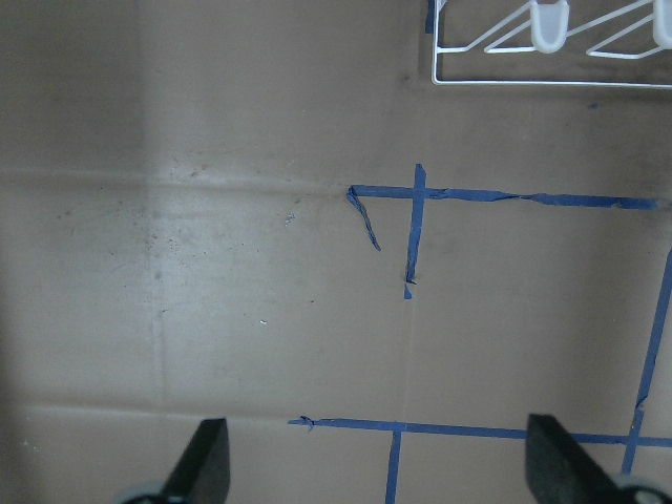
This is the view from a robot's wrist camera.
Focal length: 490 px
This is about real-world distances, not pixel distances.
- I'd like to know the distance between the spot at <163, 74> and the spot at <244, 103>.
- Around 7.5 centimeters, point to point.
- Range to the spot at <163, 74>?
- It's about 42.9 centimeters away.
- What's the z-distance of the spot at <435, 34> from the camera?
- I'd say 41.0 centimeters.
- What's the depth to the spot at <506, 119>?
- Approximately 42.6 centimeters.
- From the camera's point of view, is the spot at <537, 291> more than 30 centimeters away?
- Yes
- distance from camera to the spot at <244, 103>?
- Close to 43.2 centimeters.
